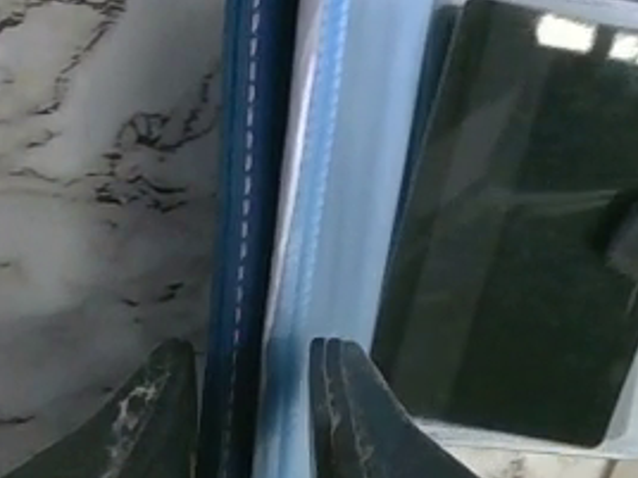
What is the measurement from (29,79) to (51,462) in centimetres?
7.2

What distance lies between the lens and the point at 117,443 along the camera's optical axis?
0.10 metres

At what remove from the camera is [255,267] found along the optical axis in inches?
5.52

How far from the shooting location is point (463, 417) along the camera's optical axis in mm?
204

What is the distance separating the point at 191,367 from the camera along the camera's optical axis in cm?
12.8

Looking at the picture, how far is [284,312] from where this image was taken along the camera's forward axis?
5.66 inches

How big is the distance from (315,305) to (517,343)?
0.06m

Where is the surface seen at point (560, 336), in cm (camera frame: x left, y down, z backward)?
(-4.7, 1.9, -20.2)

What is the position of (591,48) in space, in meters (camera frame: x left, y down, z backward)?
(-0.048, -0.033, -0.181)

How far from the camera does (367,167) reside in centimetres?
15.6

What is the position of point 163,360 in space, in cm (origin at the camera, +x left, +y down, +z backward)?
(2.0, 1.5, -12.9)

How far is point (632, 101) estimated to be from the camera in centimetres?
18.8

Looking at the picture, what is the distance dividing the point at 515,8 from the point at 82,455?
0.366ft

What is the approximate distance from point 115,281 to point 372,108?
0.05m

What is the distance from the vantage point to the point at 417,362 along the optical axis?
0.20 meters

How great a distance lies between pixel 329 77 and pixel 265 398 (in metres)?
0.05

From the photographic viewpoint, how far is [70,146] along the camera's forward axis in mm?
157
